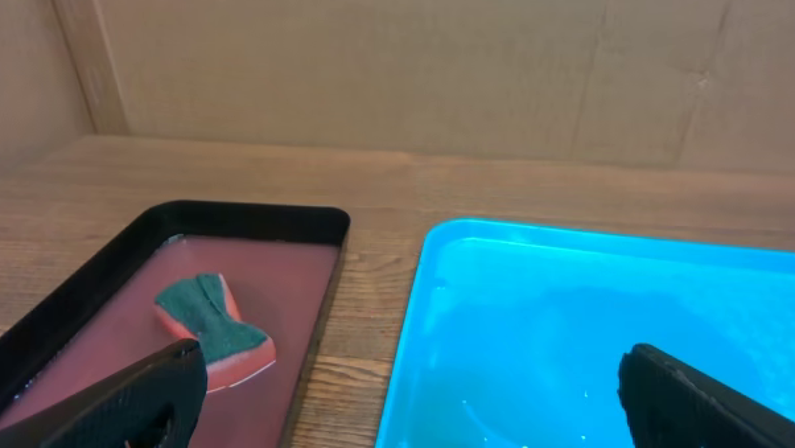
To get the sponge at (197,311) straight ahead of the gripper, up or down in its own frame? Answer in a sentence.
In the tool frame, the vertical direction toward the sponge at (197,311) is down.
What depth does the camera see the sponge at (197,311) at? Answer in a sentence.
The distance from the camera to the sponge at (197,311) comes out to 29.3 centimetres.
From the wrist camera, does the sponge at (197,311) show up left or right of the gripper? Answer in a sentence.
In the photo, the sponge at (197,311) is found to the left of the gripper.
